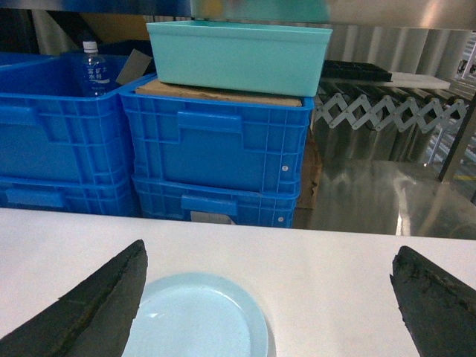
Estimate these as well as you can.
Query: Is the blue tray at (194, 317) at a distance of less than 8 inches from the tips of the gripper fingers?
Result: no
